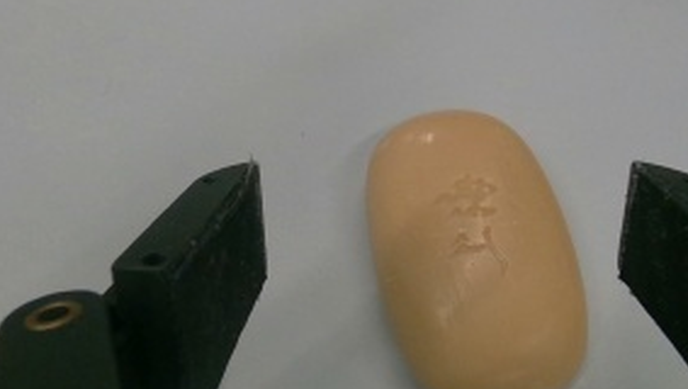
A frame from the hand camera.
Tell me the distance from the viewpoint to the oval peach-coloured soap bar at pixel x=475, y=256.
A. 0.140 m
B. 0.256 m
A. 0.140 m

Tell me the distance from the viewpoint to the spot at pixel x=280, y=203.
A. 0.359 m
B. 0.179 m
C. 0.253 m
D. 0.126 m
B. 0.179 m

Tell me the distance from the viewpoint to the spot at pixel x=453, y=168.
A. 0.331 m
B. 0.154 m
B. 0.154 m

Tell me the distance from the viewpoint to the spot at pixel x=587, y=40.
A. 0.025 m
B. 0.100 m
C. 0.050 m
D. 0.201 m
D. 0.201 m

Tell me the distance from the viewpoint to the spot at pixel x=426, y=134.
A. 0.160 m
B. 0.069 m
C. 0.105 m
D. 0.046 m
A. 0.160 m

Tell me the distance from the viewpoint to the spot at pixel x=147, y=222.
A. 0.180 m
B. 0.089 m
A. 0.180 m

